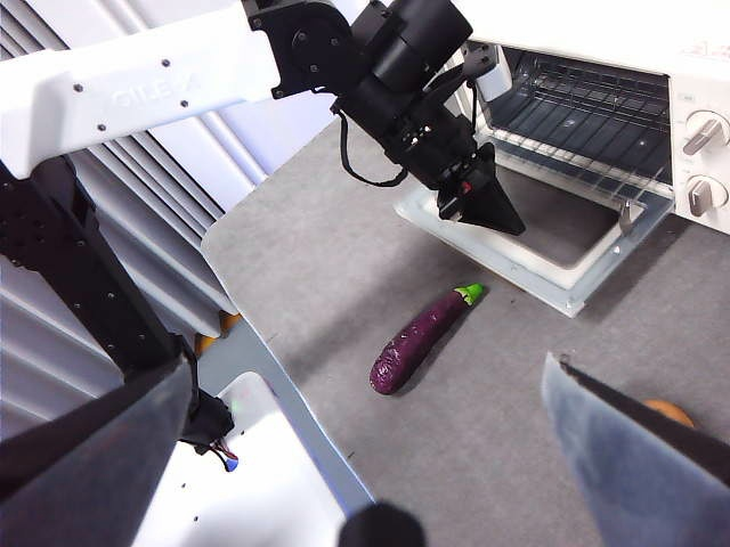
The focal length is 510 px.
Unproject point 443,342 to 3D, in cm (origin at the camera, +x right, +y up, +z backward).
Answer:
(7.9, -8.1, -58.8)

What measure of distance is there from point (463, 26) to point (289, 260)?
46.9 centimetres

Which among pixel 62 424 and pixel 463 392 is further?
pixel 463 392

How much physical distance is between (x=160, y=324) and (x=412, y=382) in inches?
10.72

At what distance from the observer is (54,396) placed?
1554mm

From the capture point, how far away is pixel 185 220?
61.54 inches

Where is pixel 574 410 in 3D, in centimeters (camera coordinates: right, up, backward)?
(4.5, -3.2, -11.7)

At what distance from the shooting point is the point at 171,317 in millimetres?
1732

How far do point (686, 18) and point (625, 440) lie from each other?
0.454m

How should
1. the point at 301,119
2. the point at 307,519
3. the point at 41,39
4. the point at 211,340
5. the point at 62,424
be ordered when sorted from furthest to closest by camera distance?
the point at 211,340 → the point at 301,119 → the point at 41,39 → the point at 307,519 → the point at 62,424

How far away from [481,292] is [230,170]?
45.23 inches

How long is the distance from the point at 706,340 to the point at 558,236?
190 mm

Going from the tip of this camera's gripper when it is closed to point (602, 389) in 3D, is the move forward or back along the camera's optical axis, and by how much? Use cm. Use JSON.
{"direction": "back", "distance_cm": 2.1}

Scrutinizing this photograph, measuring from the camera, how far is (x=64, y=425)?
0.295 feet

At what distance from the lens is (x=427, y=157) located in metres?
0.452

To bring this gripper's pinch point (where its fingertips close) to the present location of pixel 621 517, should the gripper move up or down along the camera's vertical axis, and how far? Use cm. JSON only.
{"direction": "down", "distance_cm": 2.3}

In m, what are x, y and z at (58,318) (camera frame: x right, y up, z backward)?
(-0.961, -0.142, -1.576)

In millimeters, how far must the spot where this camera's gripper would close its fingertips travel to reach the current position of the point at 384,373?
425

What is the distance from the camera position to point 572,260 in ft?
1.894

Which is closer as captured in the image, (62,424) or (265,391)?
(62,424)

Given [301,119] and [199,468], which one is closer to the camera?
[199,468]

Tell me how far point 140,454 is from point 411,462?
1.494 ft

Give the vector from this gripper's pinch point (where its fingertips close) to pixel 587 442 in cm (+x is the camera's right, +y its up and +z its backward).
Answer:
(4.6, -1.1, 2.2)

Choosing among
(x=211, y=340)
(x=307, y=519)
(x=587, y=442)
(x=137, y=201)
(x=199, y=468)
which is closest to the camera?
(x=587, y=442)

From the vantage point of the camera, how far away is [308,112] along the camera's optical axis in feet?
5.250

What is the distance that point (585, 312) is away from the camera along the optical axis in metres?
0.535

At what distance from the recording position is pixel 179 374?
0.118 m
